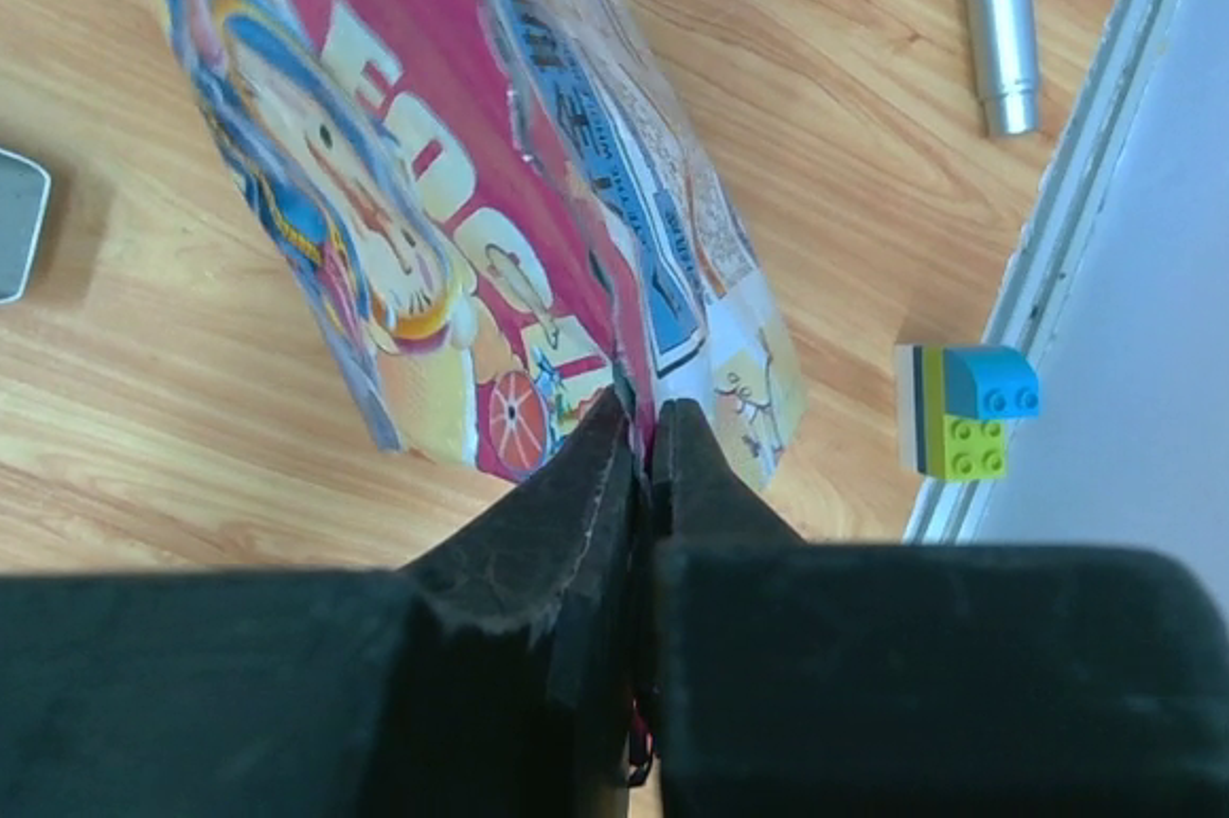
What's the grasp width for the coloured block @ (988, 378)? Tell me briefly. -> The coloured block @ (988, 378): about 39 mm.
